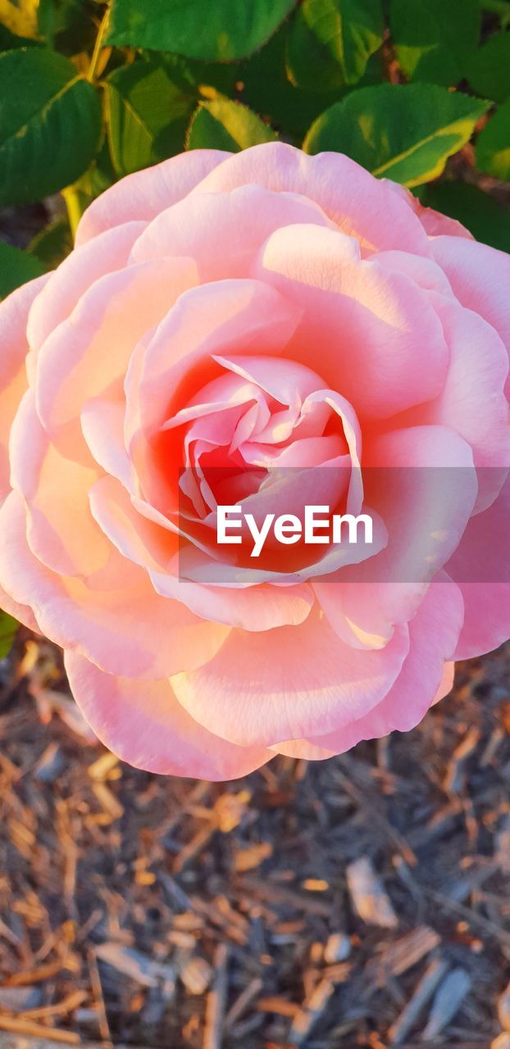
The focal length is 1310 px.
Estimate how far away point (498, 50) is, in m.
0.374
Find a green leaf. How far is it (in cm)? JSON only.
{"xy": [398, 128], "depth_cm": 33.7}
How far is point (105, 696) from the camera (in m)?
0.295
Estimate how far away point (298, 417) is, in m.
0.264
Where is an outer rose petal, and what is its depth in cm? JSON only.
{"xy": [288, 682], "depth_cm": 27.6}
